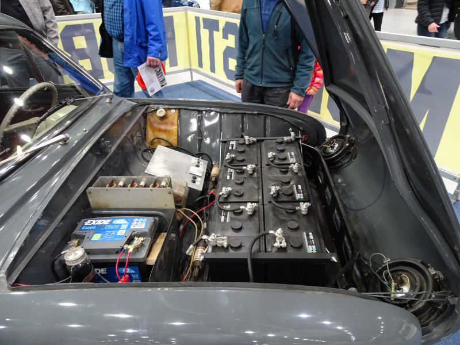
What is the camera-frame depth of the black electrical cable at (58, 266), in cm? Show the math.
Edge pixels: (58, 253), (62, 280)
True span parallel to the image plane: about 7.7 cm
Span in pixels = sqrt((62 - 58)^2 + (280 - 253)^2) = 27 px
Focal length: about 320 px
Depth = focal length * true span / span in pixels = 320 * 7.7 / 27 = 91.3 cm
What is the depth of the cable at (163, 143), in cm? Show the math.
Edge pixels: (147, 145), (177, 141)
True span parallel to the image plane: about 16.4 cm
Span in pixels = sqrt((177 - 147)^2 + (145 - 141)^2) = 30 px
Depth = focal length * true span / span in pixels = 320 * 16.4 / 30 = 174.9 cm
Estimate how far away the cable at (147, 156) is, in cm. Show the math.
Edge pixels: (147, 148), (147, 161)
True span parallel to the image plane: about 7.1 cm
Span in pixels = 161 - 148 = 13 px
Depth = focal length * true span / span in pixels = 320 * 7.1 / 13 = 174.8 cm
